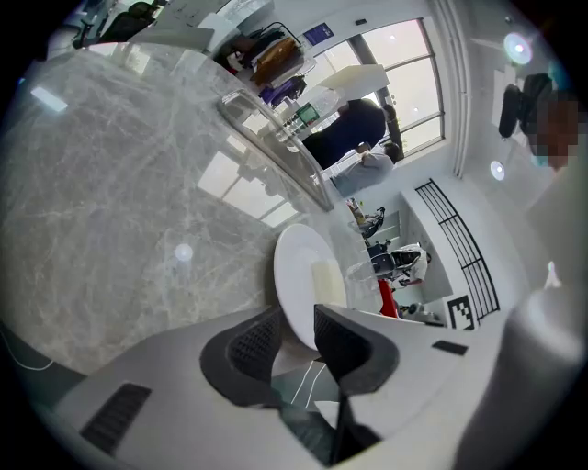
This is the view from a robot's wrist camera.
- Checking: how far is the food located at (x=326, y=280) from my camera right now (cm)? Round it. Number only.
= 17
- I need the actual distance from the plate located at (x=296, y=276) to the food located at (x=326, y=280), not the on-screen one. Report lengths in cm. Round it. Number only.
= 5
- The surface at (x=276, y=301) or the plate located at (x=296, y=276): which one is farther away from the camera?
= plate located at (x=296, y=276)
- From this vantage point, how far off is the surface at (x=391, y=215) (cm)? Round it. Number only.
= 490
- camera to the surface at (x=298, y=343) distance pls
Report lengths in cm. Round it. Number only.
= 11
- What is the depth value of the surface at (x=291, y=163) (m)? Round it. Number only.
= 0.29
